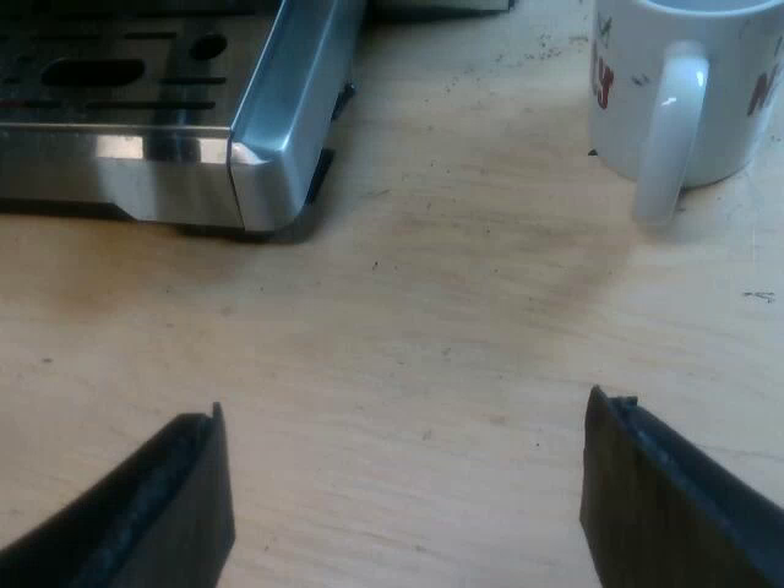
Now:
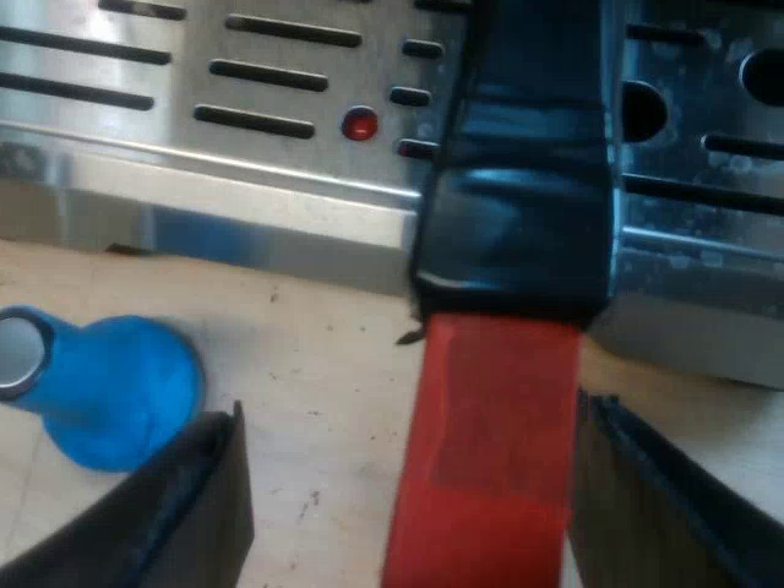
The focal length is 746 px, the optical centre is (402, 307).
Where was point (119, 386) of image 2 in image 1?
out of view
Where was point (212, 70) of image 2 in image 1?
out of view
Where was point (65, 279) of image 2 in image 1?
out of view
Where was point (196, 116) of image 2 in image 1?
out of view
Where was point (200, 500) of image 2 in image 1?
on the gripper
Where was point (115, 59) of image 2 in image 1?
out of view
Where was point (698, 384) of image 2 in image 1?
[225, 236]
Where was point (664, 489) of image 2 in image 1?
on the gripper
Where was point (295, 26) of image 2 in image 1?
out of view
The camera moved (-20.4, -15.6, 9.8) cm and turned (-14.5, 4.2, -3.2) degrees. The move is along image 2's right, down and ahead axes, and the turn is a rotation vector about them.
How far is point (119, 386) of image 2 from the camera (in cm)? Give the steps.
In image 1: out of view, so can't triangulate
Depth ≈ 22.0 cm
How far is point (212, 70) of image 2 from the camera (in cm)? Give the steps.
In image 1: out of view, so can't triangulate
Depth ≈ 22.9 cm
